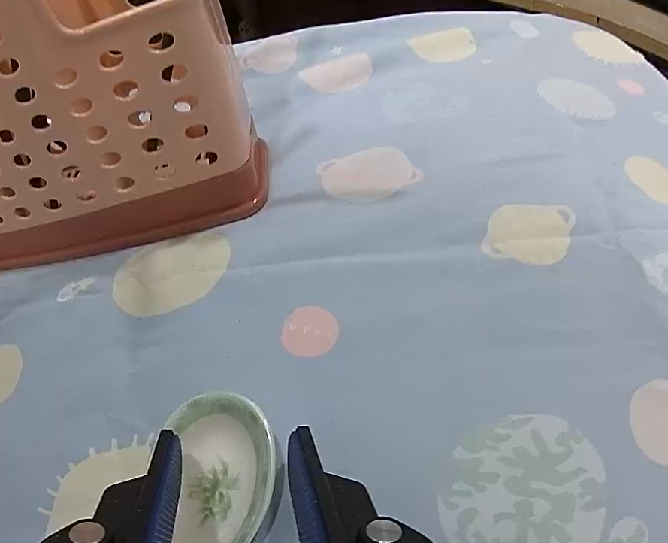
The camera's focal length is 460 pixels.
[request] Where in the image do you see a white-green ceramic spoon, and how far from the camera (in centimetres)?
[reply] (x=225, y=487), 12.0 centimetres
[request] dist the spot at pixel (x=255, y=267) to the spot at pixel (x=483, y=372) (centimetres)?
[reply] 9.5
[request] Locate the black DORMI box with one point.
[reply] Not in this picture.
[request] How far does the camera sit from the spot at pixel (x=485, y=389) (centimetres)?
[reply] 13.7
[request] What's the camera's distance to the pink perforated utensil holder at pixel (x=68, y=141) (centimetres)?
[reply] 16.2
